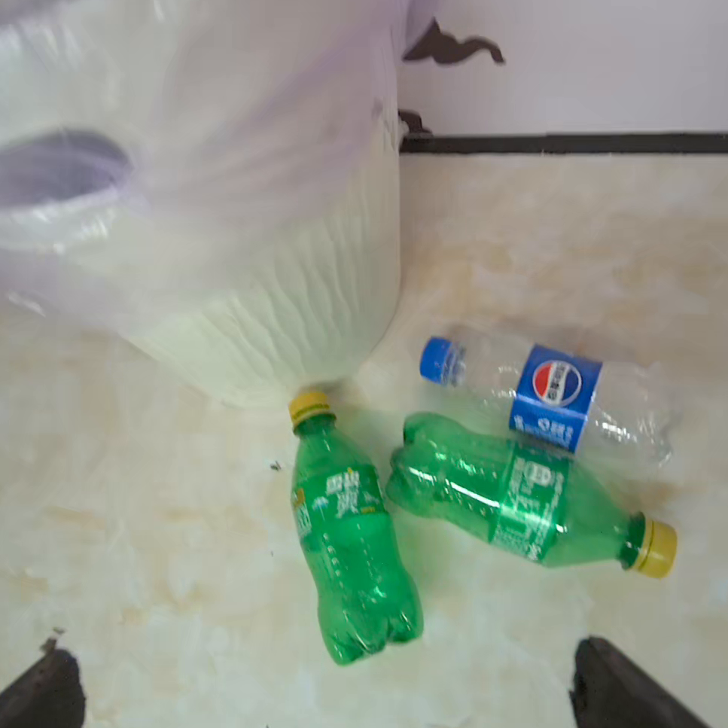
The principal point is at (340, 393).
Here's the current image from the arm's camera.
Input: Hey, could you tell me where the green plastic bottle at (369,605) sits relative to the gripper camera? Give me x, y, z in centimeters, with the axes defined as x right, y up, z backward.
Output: (2.5, -11.9, -28.6)
